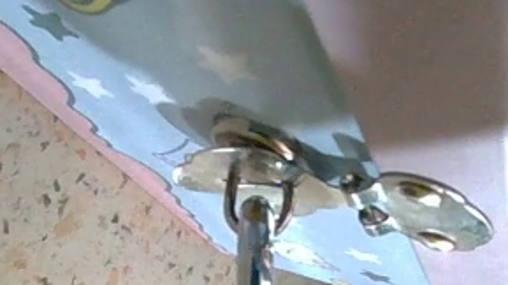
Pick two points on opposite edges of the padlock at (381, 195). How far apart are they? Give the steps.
Real size ≈ 3.6 cm
Edge pixels: (202, 150), (488, 222)
Size in pixels = √((488 − 202)² + (222 − 150)²) = 295 px
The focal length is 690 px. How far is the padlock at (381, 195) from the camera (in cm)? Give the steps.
Distance from the camera = focal length × real size / size in pixels = 690 × 3.6 / 295 = 8.4 cm
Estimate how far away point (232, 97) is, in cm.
7.8
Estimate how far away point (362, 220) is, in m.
0.090
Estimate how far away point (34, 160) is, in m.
0.111
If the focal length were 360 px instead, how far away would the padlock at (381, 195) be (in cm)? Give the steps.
Distance from the camera = focal length × real size / size in pixels = 360 × 3.6 / 295 = 4.4 cm
